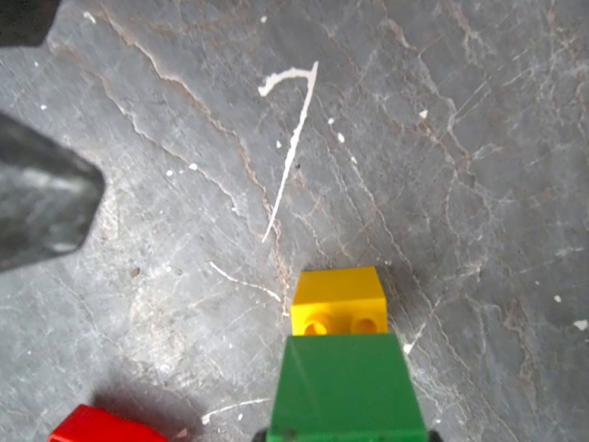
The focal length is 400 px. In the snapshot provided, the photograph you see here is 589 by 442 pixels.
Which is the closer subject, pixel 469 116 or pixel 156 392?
pixel 469 116

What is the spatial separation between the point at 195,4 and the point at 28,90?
0.07 m

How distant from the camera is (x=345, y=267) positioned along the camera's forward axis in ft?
0.54

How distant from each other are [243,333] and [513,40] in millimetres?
155

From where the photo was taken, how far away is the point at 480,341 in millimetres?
164

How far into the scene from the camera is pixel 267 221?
16.5cm

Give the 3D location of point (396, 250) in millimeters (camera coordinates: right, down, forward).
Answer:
(43, 12, 162)

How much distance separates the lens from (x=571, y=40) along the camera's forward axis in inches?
5.54

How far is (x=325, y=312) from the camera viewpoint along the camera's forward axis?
0.13m

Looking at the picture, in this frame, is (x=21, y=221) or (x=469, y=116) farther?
(x=469, y=116)

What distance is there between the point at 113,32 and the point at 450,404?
19.7 cm

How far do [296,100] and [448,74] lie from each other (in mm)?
60

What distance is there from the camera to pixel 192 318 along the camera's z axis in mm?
176

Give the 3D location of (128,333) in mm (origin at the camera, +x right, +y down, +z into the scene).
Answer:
(-67, 44, 180)

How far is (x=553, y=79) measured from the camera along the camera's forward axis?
0.472 ft

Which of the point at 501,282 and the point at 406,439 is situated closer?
the point at 406,439

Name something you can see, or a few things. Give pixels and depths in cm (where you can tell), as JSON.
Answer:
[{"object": "green lego brick", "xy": [344, 391]}, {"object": "yellow brick", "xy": [339, 291], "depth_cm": 13.7}]

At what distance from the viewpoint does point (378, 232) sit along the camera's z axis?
0.529 feet
